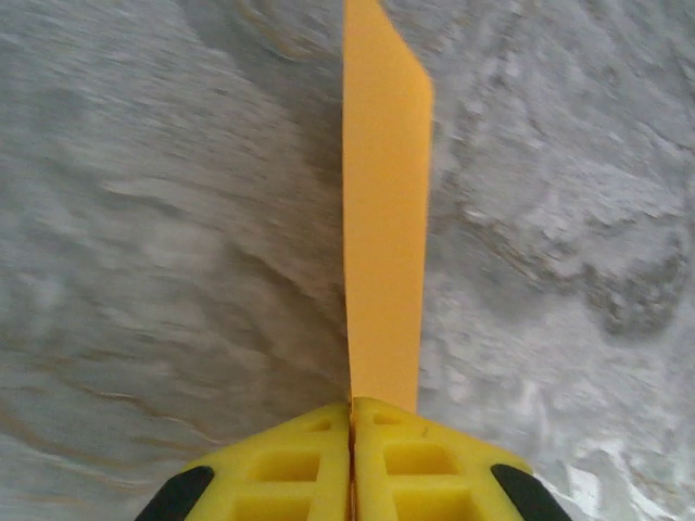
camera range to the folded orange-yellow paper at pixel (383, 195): 16.8 cm
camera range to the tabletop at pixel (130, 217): 12.4 cm
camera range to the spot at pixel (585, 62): 23.9 cm
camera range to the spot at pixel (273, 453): 7.1 cm
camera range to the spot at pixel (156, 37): 13.0 cm
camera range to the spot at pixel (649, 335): 25.9 cm
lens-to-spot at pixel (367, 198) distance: 16.4 cm
